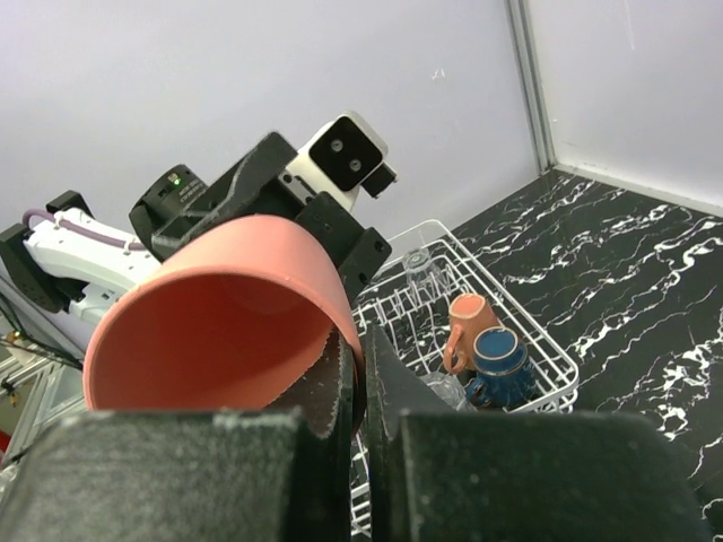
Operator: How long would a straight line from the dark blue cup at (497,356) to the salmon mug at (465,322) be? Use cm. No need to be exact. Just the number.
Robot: 7
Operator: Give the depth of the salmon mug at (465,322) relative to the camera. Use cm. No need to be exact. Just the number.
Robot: 54
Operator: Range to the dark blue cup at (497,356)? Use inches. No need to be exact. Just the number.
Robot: 19
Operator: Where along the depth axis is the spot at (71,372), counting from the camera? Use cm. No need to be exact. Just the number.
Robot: 110
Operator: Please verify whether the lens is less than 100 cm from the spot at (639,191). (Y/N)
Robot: Y
